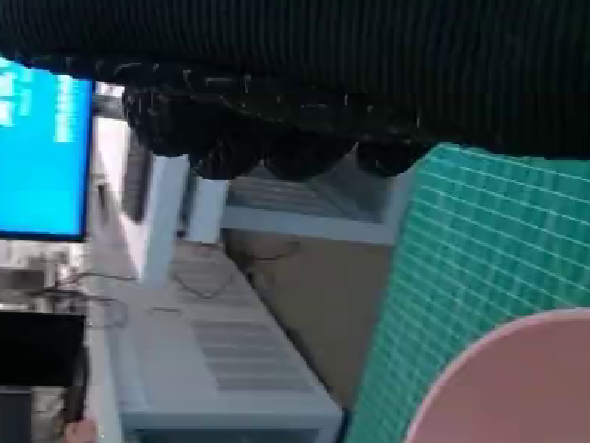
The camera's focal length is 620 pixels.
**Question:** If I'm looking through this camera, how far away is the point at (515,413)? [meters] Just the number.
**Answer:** 0.221

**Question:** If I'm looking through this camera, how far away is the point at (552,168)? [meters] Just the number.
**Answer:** 0.315

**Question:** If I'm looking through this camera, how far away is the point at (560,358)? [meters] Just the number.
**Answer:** 0.198

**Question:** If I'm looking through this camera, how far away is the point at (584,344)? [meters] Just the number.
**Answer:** 0.187

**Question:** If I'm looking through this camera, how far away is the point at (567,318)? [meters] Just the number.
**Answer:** 0.178

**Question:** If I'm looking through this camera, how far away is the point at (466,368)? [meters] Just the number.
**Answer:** 0.213

